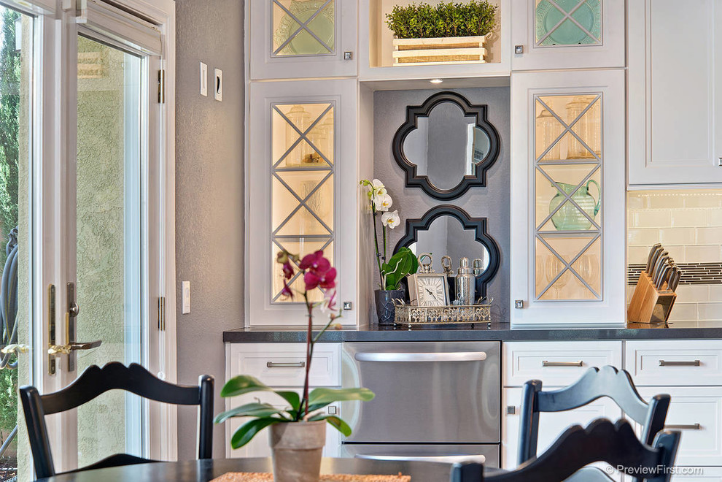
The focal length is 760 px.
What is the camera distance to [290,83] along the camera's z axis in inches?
136

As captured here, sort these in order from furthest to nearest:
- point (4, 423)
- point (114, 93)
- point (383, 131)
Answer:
point (383, 131)
point (114, 93)
point (4, 423)

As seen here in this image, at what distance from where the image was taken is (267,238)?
11.3 feet

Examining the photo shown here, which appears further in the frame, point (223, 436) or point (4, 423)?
point (223, 436)

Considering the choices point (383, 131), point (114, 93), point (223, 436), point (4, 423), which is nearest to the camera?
point (4, 423)

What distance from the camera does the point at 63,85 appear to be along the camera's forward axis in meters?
2.21

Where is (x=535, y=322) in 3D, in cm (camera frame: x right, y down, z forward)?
(75, 35, 330)

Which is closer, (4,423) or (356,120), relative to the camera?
(4,423)

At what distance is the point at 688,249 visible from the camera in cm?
366

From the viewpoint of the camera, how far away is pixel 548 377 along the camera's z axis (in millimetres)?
3125

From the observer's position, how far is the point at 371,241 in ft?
12.2

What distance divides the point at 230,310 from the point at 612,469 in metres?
1.70

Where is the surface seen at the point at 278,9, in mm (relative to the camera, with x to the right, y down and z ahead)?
(-372, -1045, 3463)

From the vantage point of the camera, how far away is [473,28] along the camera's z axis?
344cm

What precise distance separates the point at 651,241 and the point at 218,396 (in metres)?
2.15

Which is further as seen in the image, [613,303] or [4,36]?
[613,303]

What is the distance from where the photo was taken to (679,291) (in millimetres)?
3646

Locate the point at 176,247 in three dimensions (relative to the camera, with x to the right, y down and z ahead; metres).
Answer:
(-0.69, 0.02, 2.83)

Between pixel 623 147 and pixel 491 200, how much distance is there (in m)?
0.72

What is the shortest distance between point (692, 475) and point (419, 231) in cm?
161

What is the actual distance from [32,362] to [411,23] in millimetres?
2208

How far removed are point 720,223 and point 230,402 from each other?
7.97 feet

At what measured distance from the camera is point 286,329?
11.0 ft
